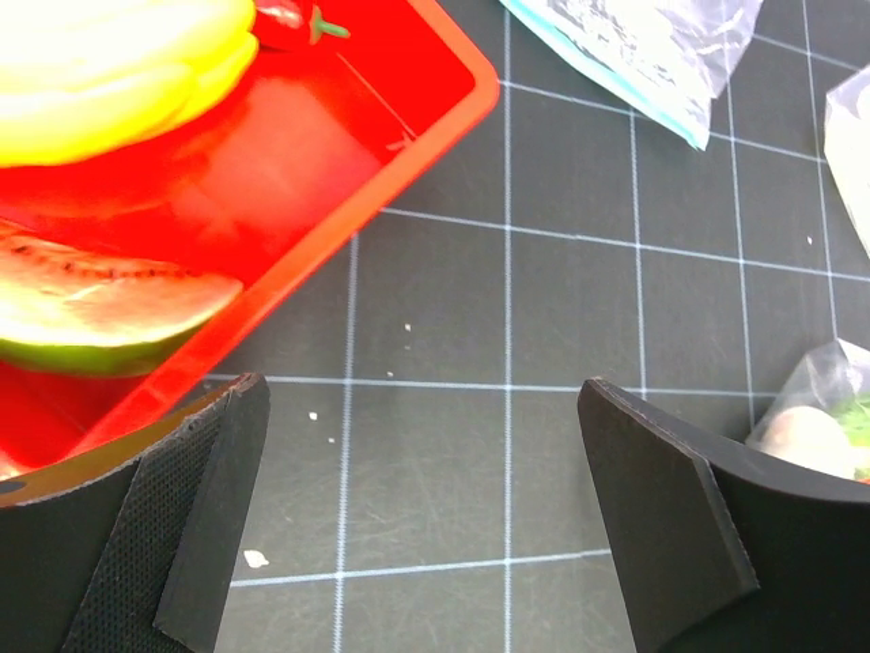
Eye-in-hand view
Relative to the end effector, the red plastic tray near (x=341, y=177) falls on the left.
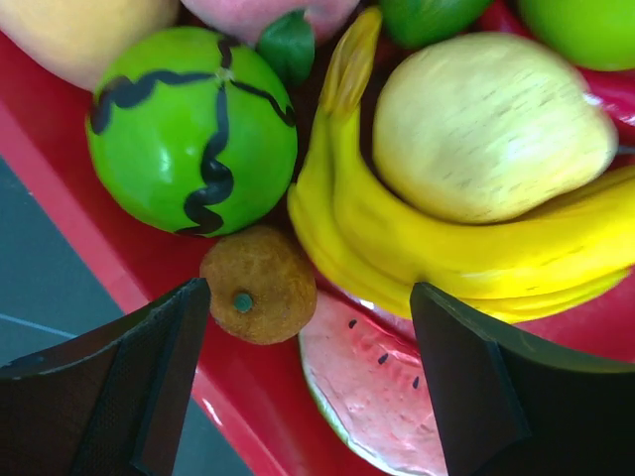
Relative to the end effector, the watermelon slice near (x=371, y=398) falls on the right.
